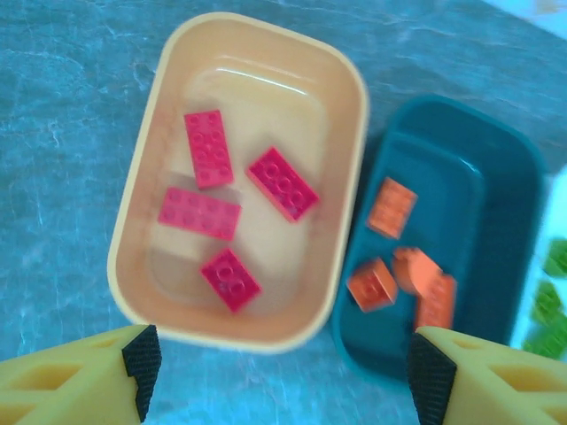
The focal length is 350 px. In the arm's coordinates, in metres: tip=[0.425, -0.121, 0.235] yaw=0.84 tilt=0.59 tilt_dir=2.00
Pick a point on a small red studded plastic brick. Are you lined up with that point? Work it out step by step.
Small red studded plastic brick: pixel (229, 278)
Where the gripper would land: (224, 276)
Error right in the picture ≈ 0.003 m
Error up in the picture ≈ -0.002 m
Picture right, in the arm's axes = (cos(yaw), sin(yaw)) = (cos(0.84), sin(0.84)) = (0.667, 0.745)
Picture up, in the arm's axes = (-sin(yaw), cos(yaw)) = (-0.745, 0.667)
Move = error right × picture right + error up × picture up = 0.003 × (0.667, 0.745) + (-0.002) × (-0.745, 0.667) = (0.003, 0.001) m
Goal = tip + move = (0.425, -0.121) + (0.003, 0.001) = (0.428, -0.120) m
Distance to move = √(0.003² + 0.001²) = 0.003 m
Lined up (within 0.02 m)? 0.003 < 0.02, so yes
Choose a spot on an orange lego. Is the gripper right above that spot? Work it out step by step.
Orange lego: pixel (394, 203)
Where the gripper would land: (224, 276)
Error right in the picture ≈ 0.159 m
Error up in the picture ≈ 0.062 m
Picture right, in the arm's axes = (cos(yaw), sin(yaw)) = (cos(0.84), sin(0.84)) = (0.667, 0.745)
Picture up, in the arm's axes = (-sin(yaw), cos(yaw)) = (-0.745, 0.667)
Move = error right × picture right + error up × picture up = 0.159 × (0.667, 0.745) + 0.062 × (-0.745, 0.667) = (0.060, 0.160) m
Goal = tip + move = (0.425, -0.121) + (0.060, 0.160) = (0.485, 0.039) m
Distance to move = √(0.060² + 0.160²) = 0.171 m
Lined up (within 0.02 m)? 0.171 ≥ 0.02, so no
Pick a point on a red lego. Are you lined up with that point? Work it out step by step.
Red lego: pixel (205, 130)
Where the gripper would land: (224, 276)
Error right in the picture ≈ -0.015 m
Error up in the picture ≈ 0.123 m
Picture right, in the arm's axes = (cos(yaw), sin(yaw)) = (cos(0.84), sin(0.84)) = (0.667, 0.745)
Picture up, in the arm's axes = (-sin(yaw), cos(yaw)) = (-0.745, 0.667)
Move = error right × picture right + error up × picture up = -0.015 × (0.667, 0.745) + 0.123 × (-0.745, 0.667) = (-0.102, 0.071) m
Goal = tip + move = (0.425, -0.121) + (-0.102, 0.071) = (0.323, -0.050) m
Distance to move = √((-0.102)² + 0.071²) = 0.124 m
Lined up (within 0.02 m)? 0.124 ≥ 0.02, so no
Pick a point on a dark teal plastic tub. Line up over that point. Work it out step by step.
Dark teal plastic tub: pixel (473, 172)
Where the gripper would land: (224, 276)
Error right in the picture ≈ 0.264 m
Error up in the picture ≈ 0.098 m
Picture right, in the arm's axes = (cos(yaw), sin(yaw)) = (cos(0.84), sin(0.84)) = (0.667, 0.745)
Picture up, in the arm's axes = (-sin(yaw), cos(yaw)) = (-0.745, 0.667)
Move = error right × picture right + error up × picture up = 0.264 × (0.667, 0.745) + 0.098 × (-0.745, 0.667) = (0.103, 0.262) m
Goal = tip + move = (0.425, -0.121) + (0.103, 0.262) = (0.528, 0.141) m
Distance to move = √(0.103² + 0.262²) = 0.282 m
Lined up to begin with (within 0.02 m)? 0.282 ≥ 0.02, so no
